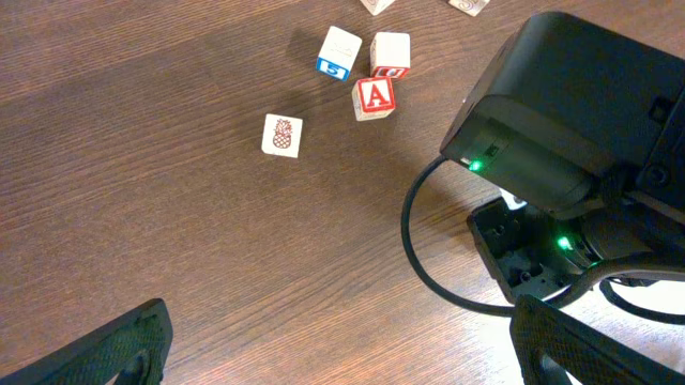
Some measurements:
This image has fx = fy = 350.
Query: Could you tell me the side and height adjustment to line the gripper up with the cube located at column 338, row 52?
a: left 0.4 cm and down 4.9 cm b: left 0.4 cm and up 4.9 cm
Result: b
Query: How deep is the cube located at column 338, row 52 relative to the fingertips, in the gripper's pointing direction?
a: 15.2 cm b: 25.1 cm
Result: b
